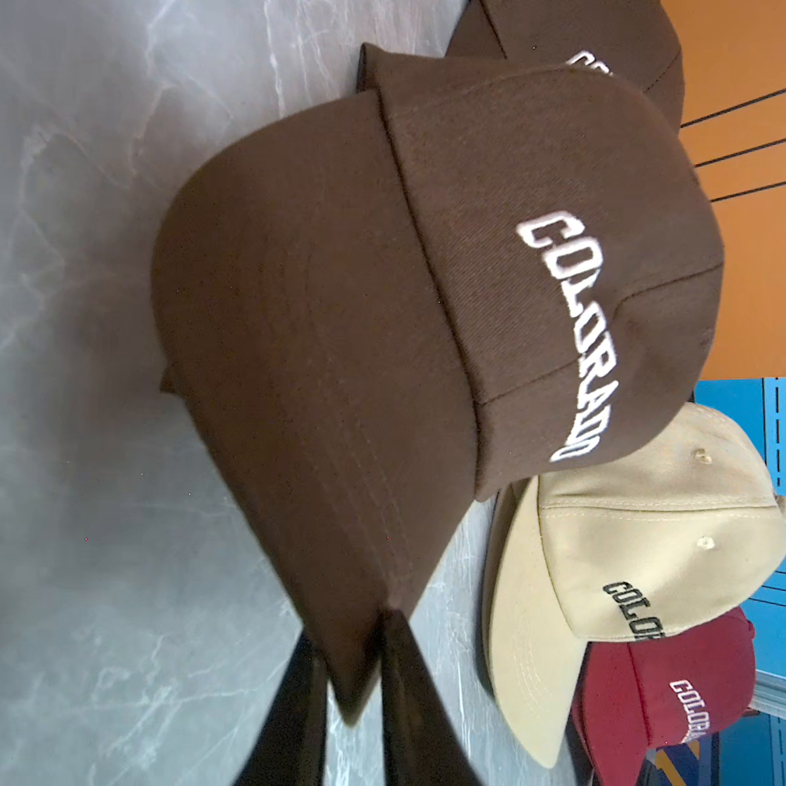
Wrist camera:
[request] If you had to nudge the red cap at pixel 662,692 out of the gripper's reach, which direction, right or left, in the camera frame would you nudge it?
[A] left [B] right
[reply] B
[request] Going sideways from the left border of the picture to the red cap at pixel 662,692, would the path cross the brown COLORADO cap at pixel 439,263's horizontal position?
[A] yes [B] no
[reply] A
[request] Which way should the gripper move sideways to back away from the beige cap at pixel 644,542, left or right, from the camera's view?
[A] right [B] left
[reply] B
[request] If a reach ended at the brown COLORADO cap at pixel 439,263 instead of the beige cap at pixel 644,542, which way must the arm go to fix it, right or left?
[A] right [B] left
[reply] A
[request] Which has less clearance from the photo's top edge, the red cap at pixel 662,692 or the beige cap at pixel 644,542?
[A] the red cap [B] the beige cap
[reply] B
